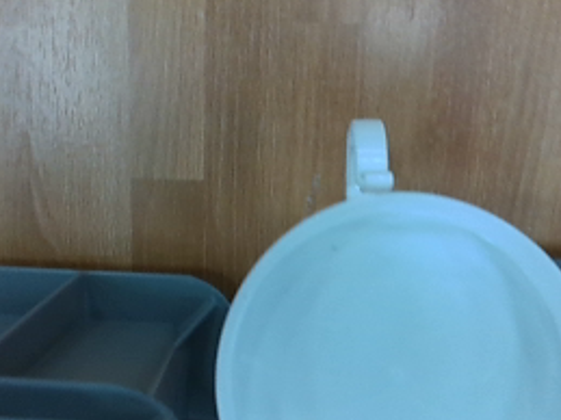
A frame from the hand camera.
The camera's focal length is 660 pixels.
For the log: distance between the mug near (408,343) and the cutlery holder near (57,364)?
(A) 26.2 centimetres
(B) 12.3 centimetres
B
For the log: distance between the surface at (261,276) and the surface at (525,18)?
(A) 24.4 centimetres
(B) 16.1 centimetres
B
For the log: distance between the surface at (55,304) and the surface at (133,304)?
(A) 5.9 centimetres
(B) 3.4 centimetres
B
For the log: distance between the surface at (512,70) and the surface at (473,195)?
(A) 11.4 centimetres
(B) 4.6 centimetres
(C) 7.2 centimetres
B
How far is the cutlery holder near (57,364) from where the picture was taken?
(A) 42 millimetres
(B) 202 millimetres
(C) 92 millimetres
B
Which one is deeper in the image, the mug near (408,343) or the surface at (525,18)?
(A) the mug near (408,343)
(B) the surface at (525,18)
B
